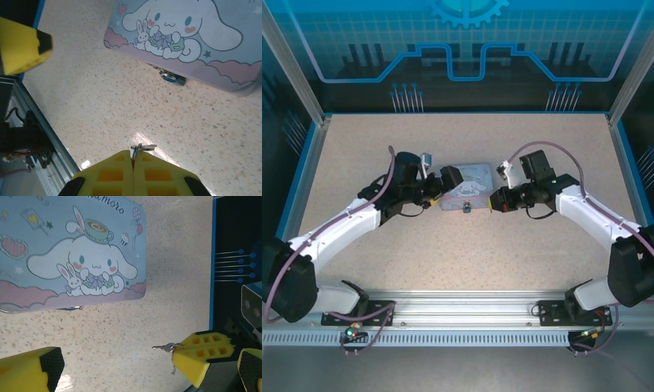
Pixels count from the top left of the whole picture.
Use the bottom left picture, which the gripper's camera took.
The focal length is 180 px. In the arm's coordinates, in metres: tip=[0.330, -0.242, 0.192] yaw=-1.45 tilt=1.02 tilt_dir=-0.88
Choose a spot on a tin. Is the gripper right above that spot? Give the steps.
Tin: at (69, 250)
Going straight down, the gripper lands at: (23, 321)
Offset right in the picture ~ 0.014 m
Offset up in the picture ~ 0.072 m
Picture right, in the arm's axes = (cos(yaw), sin(yaw)) = (cos(-1.45), sin(-1.45)) = (0.121, -0.993)
Picture up, in the arm's axes = (-sin(yaw), cos(yaw)) = (0.993, 0.121)
Move = offset right * picture right + offset up * picture up = 0.014 * (0.121, -0.993) + 0.072 * (0.993, 0.121) = (0.073, -0.005) m
Target = tip + move = (0.330, -0.242) + (0.073, -0.005) = (0.403, -0.247) m
Length of the move = sqrt(0.073**2 + (-0.005)**2) = 0.073 m
Lined up (within 0.02 m)? 0.073 >= 0.02, so no
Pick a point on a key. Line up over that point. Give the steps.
Key: at (165, 347)
Going straight down, the gripper lands at: (23, 321)
Offset right in the picture ~ 0.103 m
Offset up in the picture ~ -0.031 m
Picture right, in the arm's axes = (cos(yaw), sin(yaw)) = (cos(-1.45), sin(-1.45)) = (0.121, -0.993)
Picture up, in the arm's axes = (-sin(yaw), cos(yaw)) = (0.993, 0.121)
Move = offset right * picture right + offset up * picture up = 0.103 * (0.121, -0.993) + (-0.031) * (0.993, 0.121) = (-0.018, -0.106) m
Target = tip + move = (0.330, -0.242) + (-0.018, -0.106) = (0.312, -0.348) m
Length of the move = sqrt((-0.018)**2 + (-0.106)**2) = 0.108 m
Already lined up (within 0.02 m)? 0.108 >= 0.02, so no
